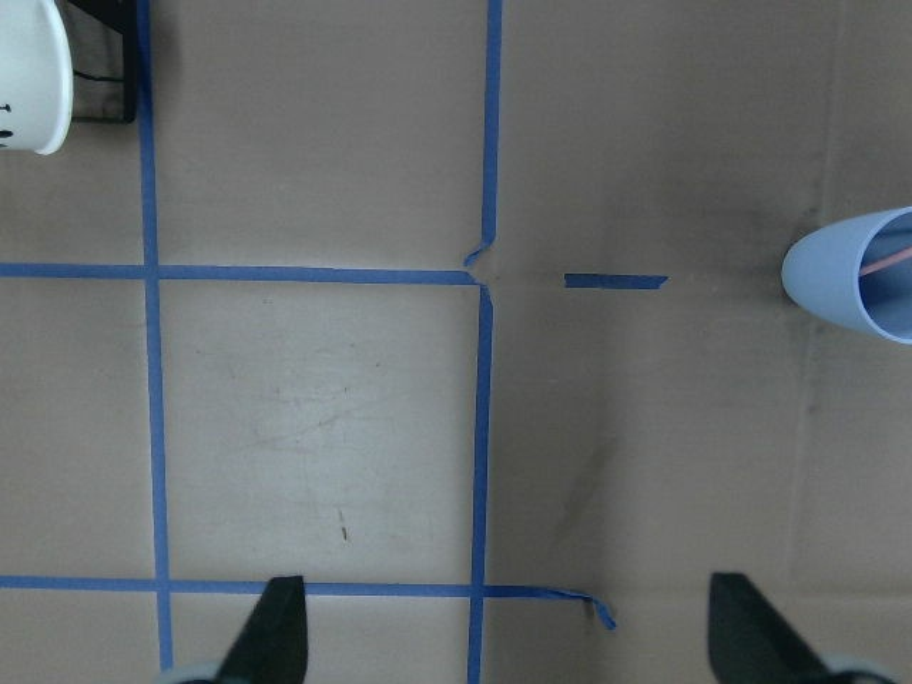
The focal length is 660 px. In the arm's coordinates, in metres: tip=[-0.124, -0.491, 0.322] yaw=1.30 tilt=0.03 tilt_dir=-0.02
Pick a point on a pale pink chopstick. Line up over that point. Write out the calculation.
Pale pink chopstick: at (878, 264)
Where the gripper would land: (473, 365)
Offset right in the picture ≈ 0.259 m
Offset up in the picture ≈ 0.071 m
Picture right, in the arm's axes = (cos(yaw), sin(yaw)) = (cos(1.30), sin(1.30)) = (0.267, 0.964)
Picture up, in the arm's axes = (-sin(yaw), cos(yaw)) = (-0.964, 0.267)
Move = offset right * picture right + offset up * picture up = 0.259 * (0.267, 0.964) + 0.071 * (-0.964, 0.267) = (0.001, 0.269) m
New position = tip + move = (-0.124, -0.491) + (0.001, 0.269) = (-0.123, -0.222) m
Length of the move = sqrt(0.001^2 + 0.269^2) = 0.269 m
Lined up to begin with (within 0.02 m)? 0.269 >= 0.02, so no
